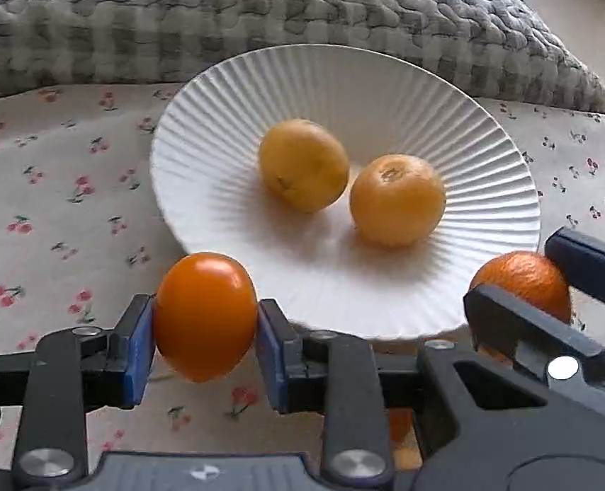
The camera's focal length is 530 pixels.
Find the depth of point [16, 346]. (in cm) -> I'd estimate 22.0 centimetres.
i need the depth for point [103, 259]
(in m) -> I'd estimate 0.259 metres.
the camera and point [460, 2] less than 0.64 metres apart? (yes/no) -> Yes.
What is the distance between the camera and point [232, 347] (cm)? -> Roughly 14.0 centimetres from the viewpoint.
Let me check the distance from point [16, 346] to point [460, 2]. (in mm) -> That's roughly 397 millimetres.
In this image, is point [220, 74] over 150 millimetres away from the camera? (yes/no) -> Yes.
